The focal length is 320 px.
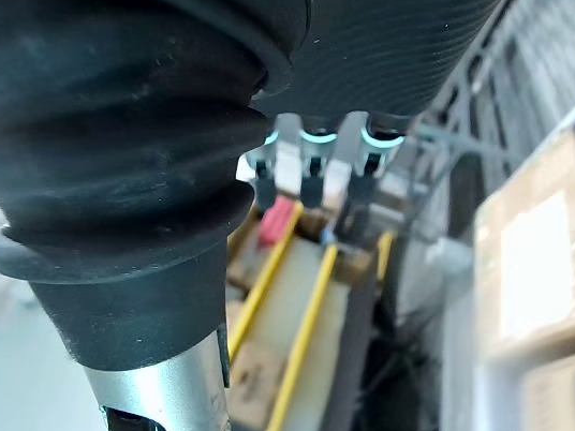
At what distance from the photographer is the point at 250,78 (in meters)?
0.060

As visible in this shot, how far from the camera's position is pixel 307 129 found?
0.491ft

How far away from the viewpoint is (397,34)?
0.067 metres

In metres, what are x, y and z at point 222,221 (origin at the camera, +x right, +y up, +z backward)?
(-0.013, -0.001, -0.065)

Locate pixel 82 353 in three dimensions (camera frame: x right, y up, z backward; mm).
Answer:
(-47, -31, -69)

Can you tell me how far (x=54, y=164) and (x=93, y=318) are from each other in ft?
0.114

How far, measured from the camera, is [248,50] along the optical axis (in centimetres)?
5.7

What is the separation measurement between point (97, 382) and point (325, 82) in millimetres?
91

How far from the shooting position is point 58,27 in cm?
3.9

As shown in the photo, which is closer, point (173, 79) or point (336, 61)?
point (173, 79)

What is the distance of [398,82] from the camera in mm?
81

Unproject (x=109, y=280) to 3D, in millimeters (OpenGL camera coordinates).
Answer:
(-33, -12, -58)

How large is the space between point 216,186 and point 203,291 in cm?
2.5

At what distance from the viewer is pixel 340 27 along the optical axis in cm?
6.5

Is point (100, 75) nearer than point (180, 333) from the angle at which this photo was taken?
Yes

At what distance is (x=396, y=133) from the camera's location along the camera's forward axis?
138 mm

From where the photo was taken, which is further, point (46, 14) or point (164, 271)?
point (164, 271)

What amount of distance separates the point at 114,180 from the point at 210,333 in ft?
0.153

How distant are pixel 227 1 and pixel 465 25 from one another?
0.153 feet

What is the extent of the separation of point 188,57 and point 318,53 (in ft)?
0.108

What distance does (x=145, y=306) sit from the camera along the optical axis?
0.213ft
